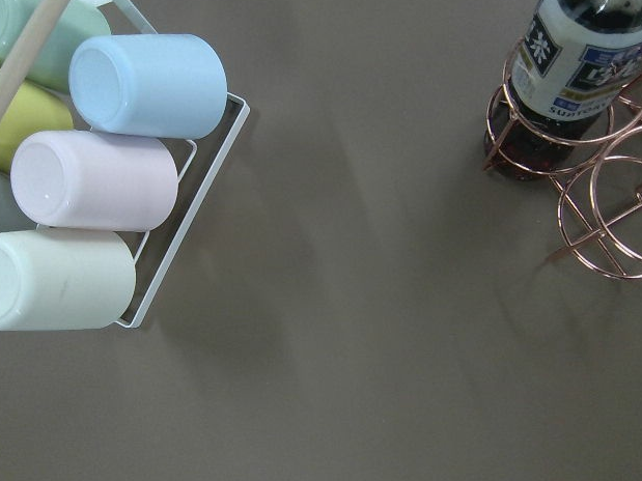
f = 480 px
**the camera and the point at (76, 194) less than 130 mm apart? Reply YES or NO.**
NO

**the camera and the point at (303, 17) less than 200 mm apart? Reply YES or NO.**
NO

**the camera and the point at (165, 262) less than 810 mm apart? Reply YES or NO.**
YES

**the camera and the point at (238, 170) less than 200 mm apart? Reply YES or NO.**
NO

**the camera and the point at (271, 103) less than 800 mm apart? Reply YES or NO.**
YES

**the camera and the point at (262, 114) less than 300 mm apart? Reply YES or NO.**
NO

